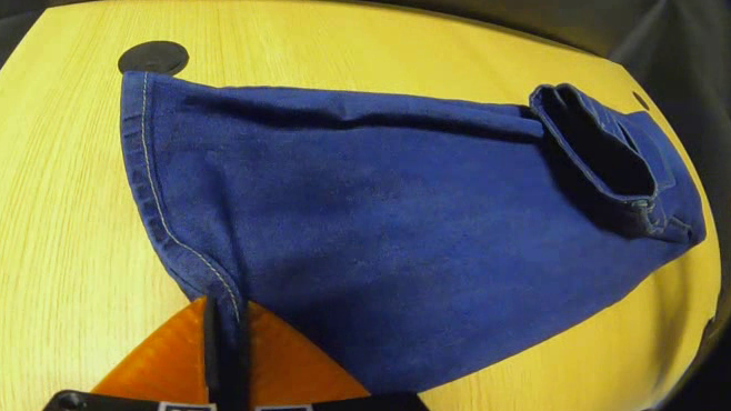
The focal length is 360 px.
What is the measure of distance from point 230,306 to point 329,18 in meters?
0.32

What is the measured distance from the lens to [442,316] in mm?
177

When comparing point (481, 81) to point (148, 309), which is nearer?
point (148, 309)

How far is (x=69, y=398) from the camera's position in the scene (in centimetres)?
5.2

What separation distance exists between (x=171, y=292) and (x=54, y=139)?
14.2cm

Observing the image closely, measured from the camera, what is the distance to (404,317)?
0.17m

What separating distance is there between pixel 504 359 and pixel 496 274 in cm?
5.8

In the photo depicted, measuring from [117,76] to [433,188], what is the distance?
244mm

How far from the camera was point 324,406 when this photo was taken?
7.6cm

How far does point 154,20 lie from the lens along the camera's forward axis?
0.24 metres

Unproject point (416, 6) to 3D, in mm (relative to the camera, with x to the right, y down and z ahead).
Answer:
(85, -271, 382)

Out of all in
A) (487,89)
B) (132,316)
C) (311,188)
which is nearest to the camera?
(132,316)

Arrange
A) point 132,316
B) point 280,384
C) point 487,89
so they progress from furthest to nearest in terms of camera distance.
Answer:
point 487,89, point 132,316, point 280,384

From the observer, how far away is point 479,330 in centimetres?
17.9

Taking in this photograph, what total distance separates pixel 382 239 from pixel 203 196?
3.77 inches

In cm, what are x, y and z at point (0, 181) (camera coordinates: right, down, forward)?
(-21.5, -0.9, 12.9)

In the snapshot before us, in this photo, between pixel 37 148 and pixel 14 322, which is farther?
pixel 37 148

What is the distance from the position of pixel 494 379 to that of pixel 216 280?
0.17m

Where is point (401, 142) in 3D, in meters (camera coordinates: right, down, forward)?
(0.025, -0.045, 0.230)

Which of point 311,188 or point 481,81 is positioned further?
point 481,81

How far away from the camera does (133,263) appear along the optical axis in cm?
14.6

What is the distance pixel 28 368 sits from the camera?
3.79 inches

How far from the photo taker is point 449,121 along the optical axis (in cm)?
24.6
